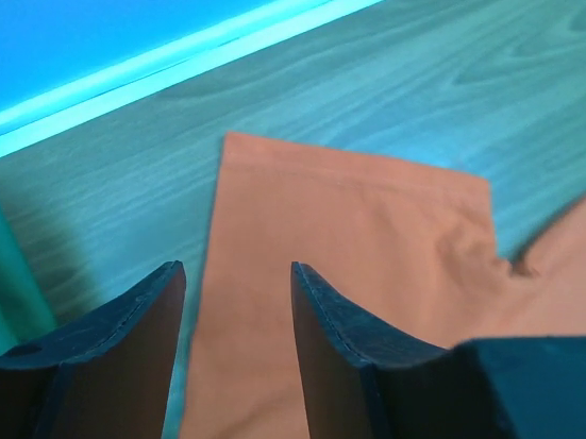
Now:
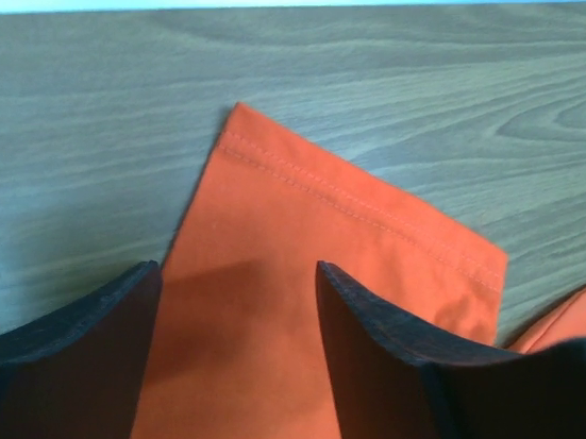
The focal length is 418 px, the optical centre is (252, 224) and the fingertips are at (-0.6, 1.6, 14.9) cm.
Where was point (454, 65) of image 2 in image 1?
[396, 45]
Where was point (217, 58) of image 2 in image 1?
[208, 107]
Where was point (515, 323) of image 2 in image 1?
[523, 237]
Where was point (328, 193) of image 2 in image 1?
[312, 174]
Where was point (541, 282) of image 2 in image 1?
[543, 194]
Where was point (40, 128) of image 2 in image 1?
[110, 185]
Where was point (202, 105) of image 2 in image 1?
[206, 141]
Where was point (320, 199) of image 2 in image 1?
[307, 179]
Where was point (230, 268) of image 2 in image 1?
[253, 243]
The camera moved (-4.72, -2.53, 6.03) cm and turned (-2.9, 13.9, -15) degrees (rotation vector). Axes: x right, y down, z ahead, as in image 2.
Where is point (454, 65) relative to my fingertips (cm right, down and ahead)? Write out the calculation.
Match in image 1: (396, 45)
Lens distortion: small
Corrected for the turn = (396, 45) rotated by (2.9, -13.9, 15) degrees = (334, 61)
Disparity in x = 334 - 454 = -120 px
Pixels from centre = 334 - 252 = 82 px
Depth = (focal length * move right - pixels from centre * move ahead) / disparity = (418 * (-4.72) - 82 * 6.03) / (-120) = (-1972.96 - 494.46) / (-120) = -2467.42 / (-120) = 20.6 cm
Right of the camera = (x - centre x) * depth / focal length = (454 - 252) * 20.6 / 418 = 10.0 cm
Down from the camera = (y - centre y) * depth / focal length = (65 - 224) * 20.6 / 418 = -7.8 cm
Offset = (right, down, depth) - fingertips = (10.0, -7.8, 20.6) - (-0.6, 1.6, 14.9) = (10.6, -9.4, 5.7) cm
Between the fingers? no
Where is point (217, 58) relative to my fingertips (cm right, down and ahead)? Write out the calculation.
Match in image 1: (208, 107)
Lens distortion: small
Corrected for the turn = (208, 107) rotated by (2.9, -13.9, 15) degrees = (138, 56)
Disparity in x = 138 - 217 = -79 px
Pixels from centre = 138 - 252 = -114 px
Depth = (focal length * move right - pixels from centre * move ahead) / disparity = (418 * (-4.72) - (-114) * 6.03) / (-79) = (-1972.96 - (-687.42)) / (-79) = -1285.54 / (-79) = 16.3 cm
Right of the camera = (x - centre x) * depth / focal length = (217 - 252) * 16.3 / 418 = -1.4 cm
Down from the camera = (y - centre y) * depth / focal length = (58 - 224) * 16.3 / 418 = -6.5 cm
Offset = (right, down, depth) - fingertips = (-1.4, -6.5, 16.3) - (-0.6, 1.6, 14.9) = (-0.8, -8.1, 1.4) cm
Between the fingers? no
